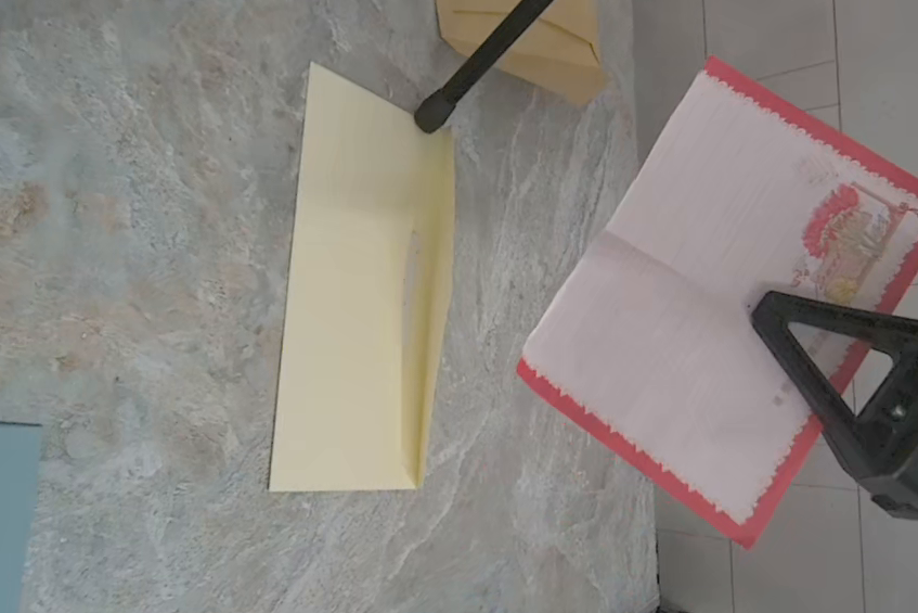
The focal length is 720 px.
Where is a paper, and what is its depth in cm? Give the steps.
Position in the image: (373, 246)
Edge pixels: (348, 489), (387, 102)
Span in pixels = sqrt((387 - 348)^2 + (489 - 102)^2) = 389 px
True span: about 21.6 cm
Depth = focal length * true span / span in pixels = 720 * 21.6 / 389 = 40.0 cm
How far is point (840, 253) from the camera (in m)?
0.330
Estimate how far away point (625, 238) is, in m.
0.354
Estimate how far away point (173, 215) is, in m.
0.337
